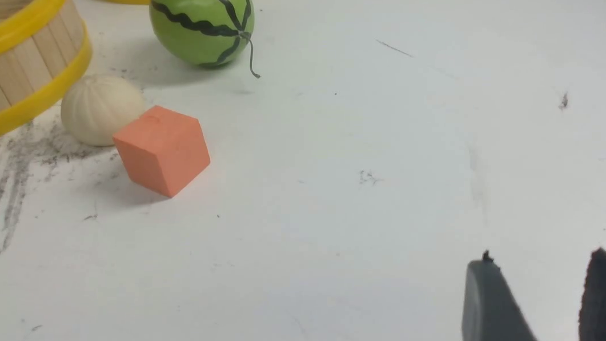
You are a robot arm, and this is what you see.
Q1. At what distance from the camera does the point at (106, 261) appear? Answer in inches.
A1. I'd estimate 11.3 in.

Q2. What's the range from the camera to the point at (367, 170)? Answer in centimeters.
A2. 31.7 cm.

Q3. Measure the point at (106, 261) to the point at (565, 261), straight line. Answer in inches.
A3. About 9.4 in.

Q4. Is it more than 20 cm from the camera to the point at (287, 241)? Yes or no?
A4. yes

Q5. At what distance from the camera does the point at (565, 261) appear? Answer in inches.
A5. Roughly 10.0 in.

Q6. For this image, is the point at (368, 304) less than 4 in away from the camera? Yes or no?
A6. no

